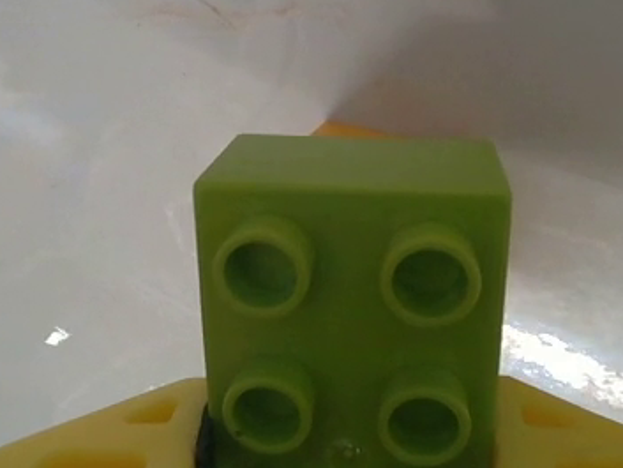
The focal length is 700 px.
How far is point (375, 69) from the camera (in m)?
0.124
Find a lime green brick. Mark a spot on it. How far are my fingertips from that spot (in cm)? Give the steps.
Where the fingertips would meet: pixel (347, 412), depth ≈ 9.4 cm
Lime green brick: pixel (353, 253), depth ≈ 7.2 cm
Forward = object depth - fingertip depth = 7.2 - 9.4 = -2.2 cm
Right of the fingertips ≈ 0.0 cm
Down from the fingertips ≈ -2.4 cm
Straight-line distance = √(forward² + right² + down²) = √((-2.2)² + 0.0² + (-2.4)²) = 3.3 cm
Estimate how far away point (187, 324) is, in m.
0.157
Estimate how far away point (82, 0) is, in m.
0.138
